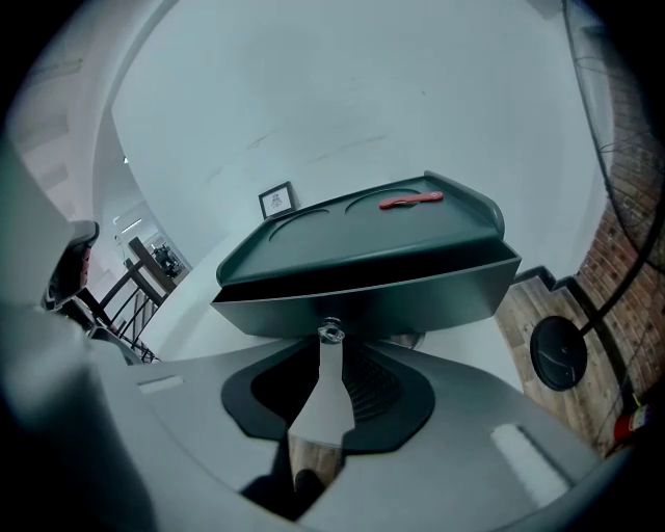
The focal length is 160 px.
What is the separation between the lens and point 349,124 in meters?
0.393

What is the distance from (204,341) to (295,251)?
0.823 ft

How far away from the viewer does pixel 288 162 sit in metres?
0.490

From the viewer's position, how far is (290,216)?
23.3 cm

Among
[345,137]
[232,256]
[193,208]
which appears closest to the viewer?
[232,256]

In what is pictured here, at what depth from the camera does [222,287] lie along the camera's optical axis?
0.470 ft

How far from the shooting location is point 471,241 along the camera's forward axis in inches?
2.78

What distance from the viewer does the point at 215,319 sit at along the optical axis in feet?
0.795

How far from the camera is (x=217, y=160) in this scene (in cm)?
49.1

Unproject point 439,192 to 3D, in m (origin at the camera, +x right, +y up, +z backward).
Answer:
(0.093, 0.061, -0.117)

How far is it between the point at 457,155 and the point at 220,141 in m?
0.866

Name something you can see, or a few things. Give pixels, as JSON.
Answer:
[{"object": "small metal drawer knob", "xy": [329, 333]}]

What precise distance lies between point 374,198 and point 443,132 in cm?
48.9

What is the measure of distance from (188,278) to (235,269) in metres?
0.548

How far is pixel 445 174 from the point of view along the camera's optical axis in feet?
1.427

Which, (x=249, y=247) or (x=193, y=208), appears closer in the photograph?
(x=249, y=247)

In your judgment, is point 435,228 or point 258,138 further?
point 258,138

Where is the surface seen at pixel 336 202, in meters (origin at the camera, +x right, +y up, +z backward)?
(0.003, 0.082, -0.209)
